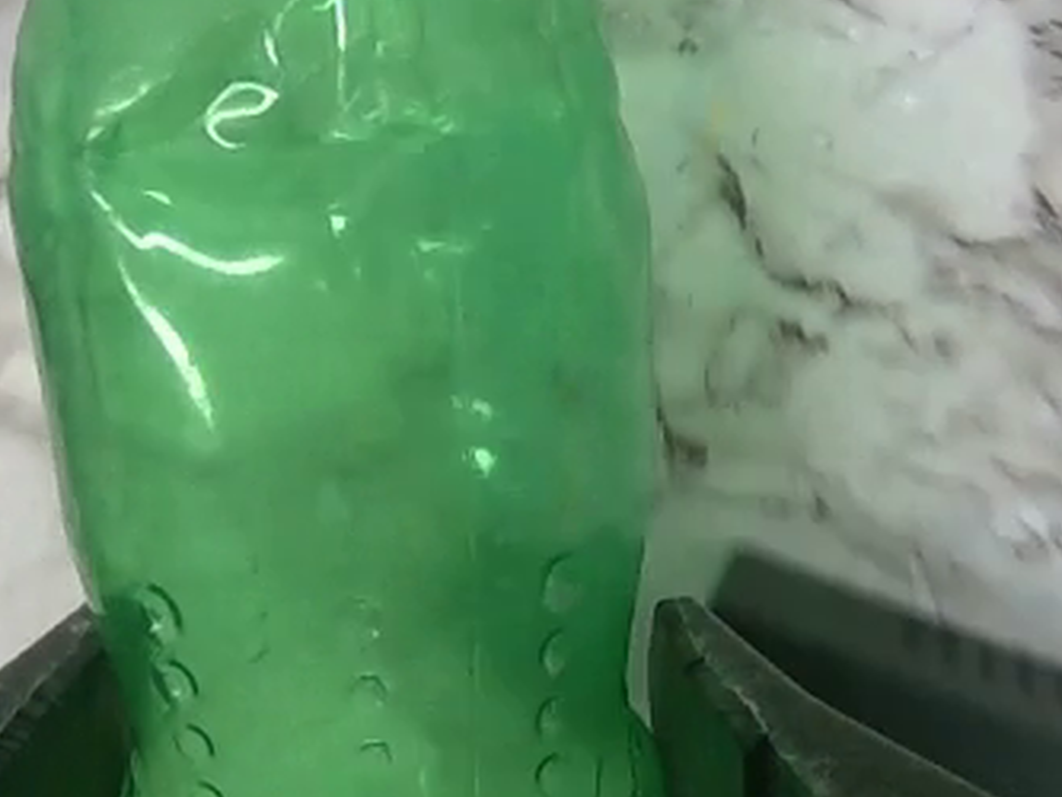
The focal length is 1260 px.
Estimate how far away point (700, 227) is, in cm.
17.0
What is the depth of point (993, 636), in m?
0.17
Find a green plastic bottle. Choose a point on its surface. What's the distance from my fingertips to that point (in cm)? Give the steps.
Where the fingertips would meet: at (410, 632), depth ≈ 14.9 cm
Green plastic bottle: at (333, 221), depth ≈ 9.8 cm
Ahead = object depth - fingertip depth = 9.8 - 14.9 = -5.1 cm
Right of the fingertips ≈ -0.4 cm
Down from the fingertips ≈ -3.9 cm
Straight-line distance = √(ahead² + right² + down²) = √((-5.1)² + (-0.4)² + (-3.9)²) = 6.4 cm
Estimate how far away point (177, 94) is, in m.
0.10
